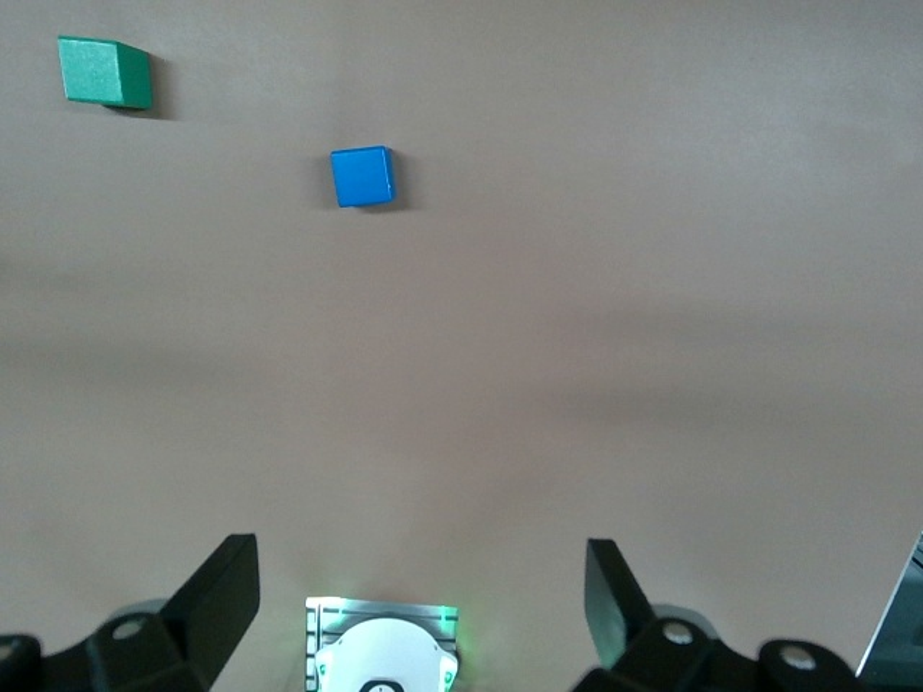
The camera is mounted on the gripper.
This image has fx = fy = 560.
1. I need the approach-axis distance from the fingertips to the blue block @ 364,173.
approximately 364 mm
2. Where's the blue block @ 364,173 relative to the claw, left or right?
left
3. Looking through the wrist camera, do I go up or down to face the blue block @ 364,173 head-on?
up
